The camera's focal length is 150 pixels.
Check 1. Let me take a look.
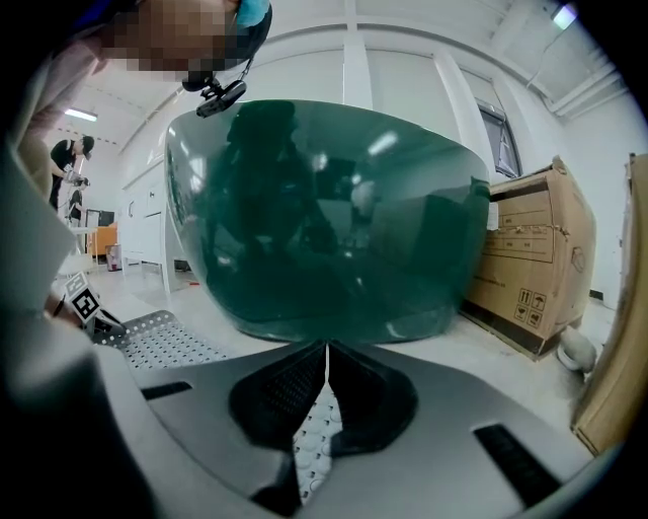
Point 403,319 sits 347 mm from the camera.
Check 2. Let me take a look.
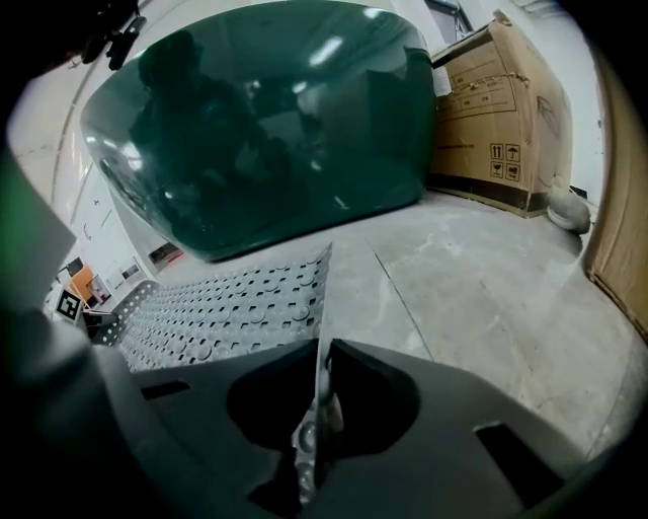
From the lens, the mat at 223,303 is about 205 mm away.
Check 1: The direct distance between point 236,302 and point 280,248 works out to 191 mm.
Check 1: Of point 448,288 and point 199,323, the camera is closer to point 448,288.
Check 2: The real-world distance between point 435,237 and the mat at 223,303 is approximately 370 mm.
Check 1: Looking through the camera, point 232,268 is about 309 mm away.
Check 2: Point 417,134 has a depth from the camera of 265 mm.
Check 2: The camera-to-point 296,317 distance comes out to 156 mm.
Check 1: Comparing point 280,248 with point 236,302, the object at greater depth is point 236,302.
